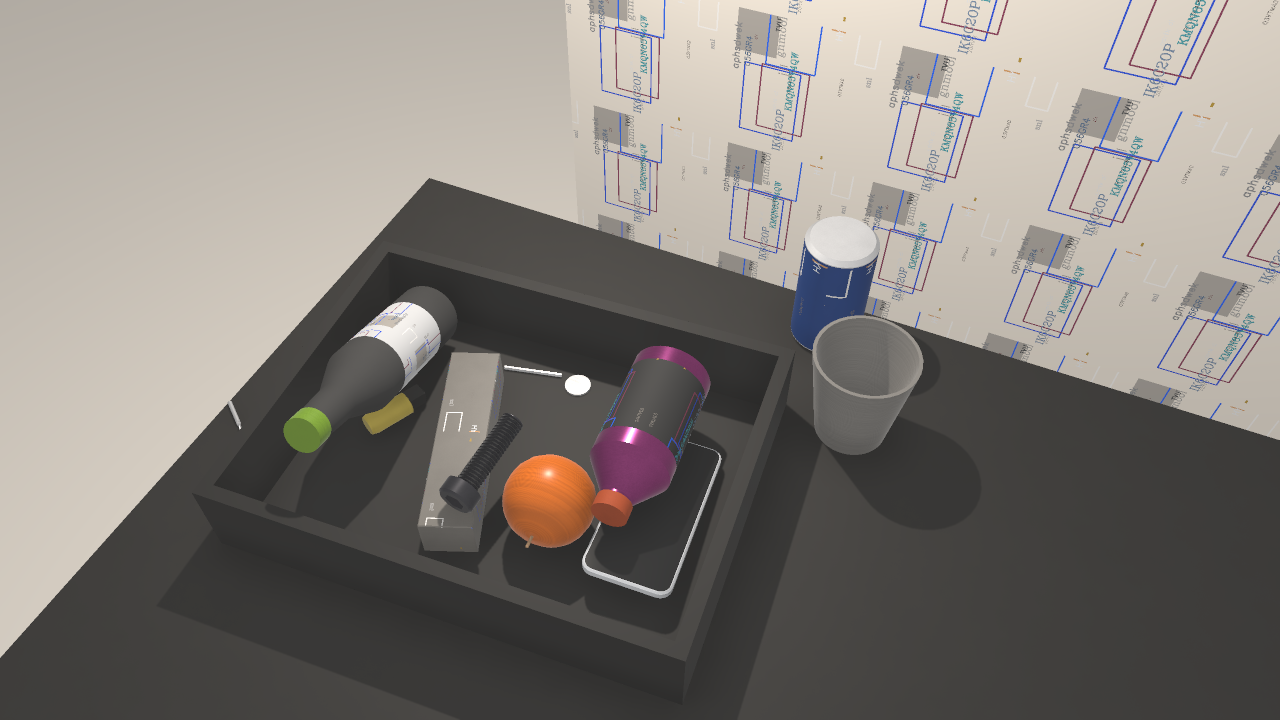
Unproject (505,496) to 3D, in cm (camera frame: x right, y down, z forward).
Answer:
(-10.6, 10.8, 82.0)

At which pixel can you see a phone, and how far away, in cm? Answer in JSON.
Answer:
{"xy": [656, 530], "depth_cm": 83.5}

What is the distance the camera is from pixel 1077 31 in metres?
1.11

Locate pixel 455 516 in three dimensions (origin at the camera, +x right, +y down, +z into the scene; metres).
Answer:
(-0.146, 0.124, 0.825)

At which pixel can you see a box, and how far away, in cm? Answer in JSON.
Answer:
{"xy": [457, 448], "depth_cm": 86.8}

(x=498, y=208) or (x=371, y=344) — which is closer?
(x=371, y=344)

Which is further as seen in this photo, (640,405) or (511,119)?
(511,119)

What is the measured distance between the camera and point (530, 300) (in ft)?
3.12

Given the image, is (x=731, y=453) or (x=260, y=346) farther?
(x=260, y=346)

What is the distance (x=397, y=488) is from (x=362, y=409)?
90 mm

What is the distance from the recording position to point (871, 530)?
2.838 ft

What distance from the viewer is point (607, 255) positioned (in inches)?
42.43

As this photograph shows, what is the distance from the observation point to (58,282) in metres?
1.92

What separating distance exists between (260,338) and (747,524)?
123.6 cm

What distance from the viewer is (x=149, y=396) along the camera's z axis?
5.728 ft

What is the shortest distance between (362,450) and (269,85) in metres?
1.67

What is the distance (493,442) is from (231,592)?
23.9 cm

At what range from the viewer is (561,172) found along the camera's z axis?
212.5 cm

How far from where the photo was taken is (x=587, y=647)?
0.75 metres
